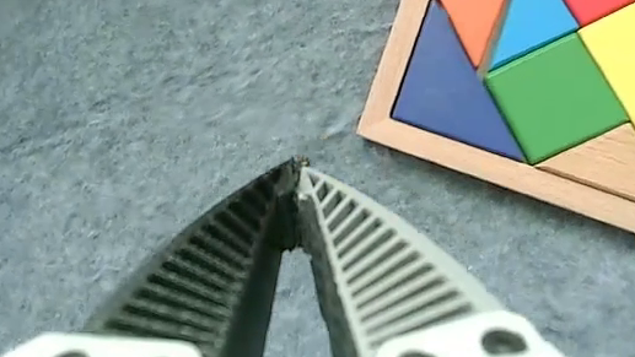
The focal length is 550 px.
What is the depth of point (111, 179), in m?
0.233
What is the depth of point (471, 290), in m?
0.086
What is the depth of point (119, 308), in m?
0.085
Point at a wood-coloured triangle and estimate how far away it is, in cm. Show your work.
Location: (609, 166)
Endpoints: (609, 192), (632, 127)
Apparent size = sqrt((632 - 609)^2 + (192 - 127)^2) = 69 px
Physical size ≈ 2.3 cm
Distance = focal length * physical size / apparent size = 550 * 2.3 / 69 = 18.3 cm
